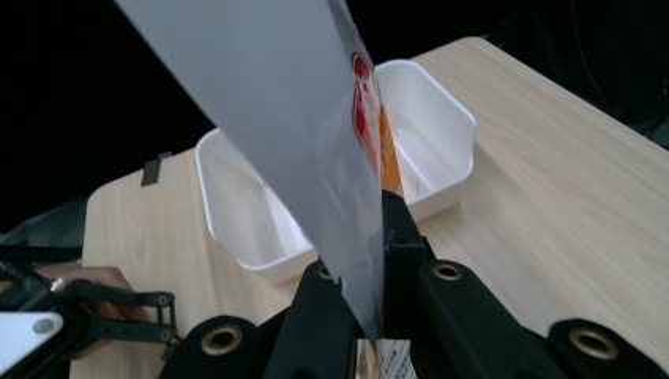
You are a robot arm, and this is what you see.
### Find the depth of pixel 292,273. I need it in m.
0.310 m.

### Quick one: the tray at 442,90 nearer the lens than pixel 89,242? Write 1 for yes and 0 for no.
1

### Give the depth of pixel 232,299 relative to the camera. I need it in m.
0.325 m.

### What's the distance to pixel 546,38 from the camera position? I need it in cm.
113.5 cm.

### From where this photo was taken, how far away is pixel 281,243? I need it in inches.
13.9 in.

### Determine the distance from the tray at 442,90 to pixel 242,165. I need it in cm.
21.7 cm.

